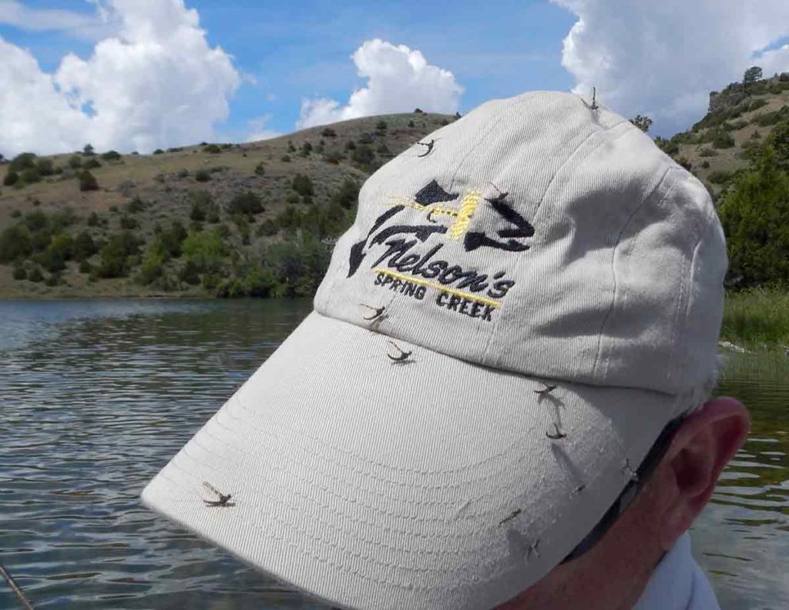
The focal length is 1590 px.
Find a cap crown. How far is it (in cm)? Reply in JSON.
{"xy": [538, 250], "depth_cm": 78.5}
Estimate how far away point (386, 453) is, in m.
0.760
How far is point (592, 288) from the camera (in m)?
0.778
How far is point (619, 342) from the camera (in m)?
0.774
